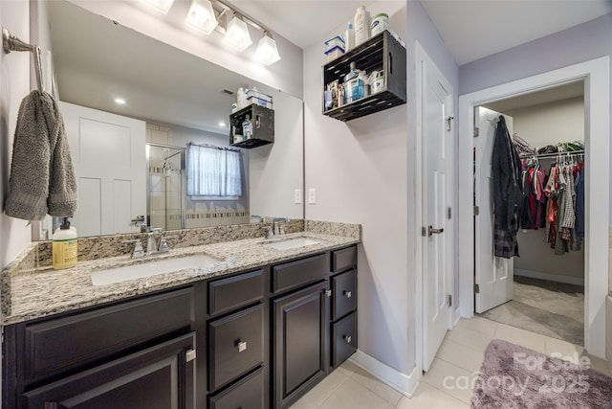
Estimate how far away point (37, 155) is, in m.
0.724
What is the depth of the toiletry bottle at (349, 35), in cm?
149.3
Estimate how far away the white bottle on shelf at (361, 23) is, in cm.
142.5
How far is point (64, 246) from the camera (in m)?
1.027
